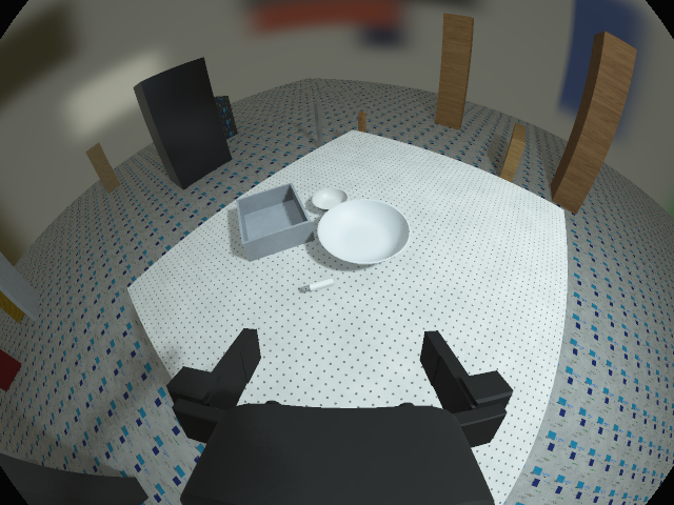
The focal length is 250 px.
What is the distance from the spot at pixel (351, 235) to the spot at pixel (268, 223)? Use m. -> 0.178 meters
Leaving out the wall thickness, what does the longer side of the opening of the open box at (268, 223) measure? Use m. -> 0.137 meters
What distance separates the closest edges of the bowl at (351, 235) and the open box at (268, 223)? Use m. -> 0.011 meters
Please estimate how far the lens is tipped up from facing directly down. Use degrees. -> 41 deg
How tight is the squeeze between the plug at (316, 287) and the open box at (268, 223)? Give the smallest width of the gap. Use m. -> 0.099 meters
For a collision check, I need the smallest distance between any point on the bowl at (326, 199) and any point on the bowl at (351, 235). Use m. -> 0.012 meters
